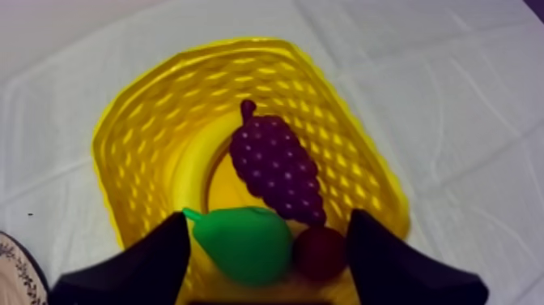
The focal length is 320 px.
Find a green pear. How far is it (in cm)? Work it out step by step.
Location: (242, 235)
Edge pixels: (202, 247), (291, 245)
Apparent size = sqrt((291 - 202)^2 + (247 - 245)^2) = 89 px
True size ≈ 6.9 cm
Distance from the camera = focal length * true size / apparent size = 320 * 6.9 / 89 = 24.8 cm
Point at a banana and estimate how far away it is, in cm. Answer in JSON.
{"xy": [206, 145], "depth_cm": 27.6}
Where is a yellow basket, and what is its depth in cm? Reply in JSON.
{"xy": [257, 69], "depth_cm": 27.3}
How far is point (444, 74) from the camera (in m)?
0.360
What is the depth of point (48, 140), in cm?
32.2
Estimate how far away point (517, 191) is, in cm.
29.7
